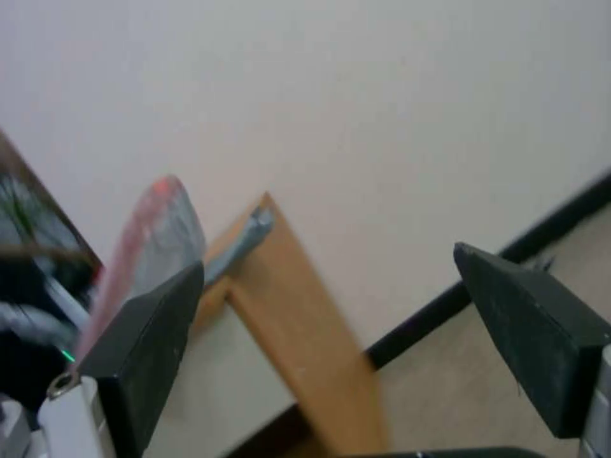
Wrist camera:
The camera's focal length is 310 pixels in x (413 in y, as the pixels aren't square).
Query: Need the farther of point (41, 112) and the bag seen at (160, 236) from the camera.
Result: Point (41, 112).
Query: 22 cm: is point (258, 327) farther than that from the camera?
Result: Yes.
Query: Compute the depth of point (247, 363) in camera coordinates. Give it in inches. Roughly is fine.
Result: 16 in.
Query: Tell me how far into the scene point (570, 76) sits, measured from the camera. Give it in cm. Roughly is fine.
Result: 62 cm.
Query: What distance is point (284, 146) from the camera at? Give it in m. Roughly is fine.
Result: 0.67 m.
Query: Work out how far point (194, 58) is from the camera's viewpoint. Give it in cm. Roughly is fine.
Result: 63 cm.
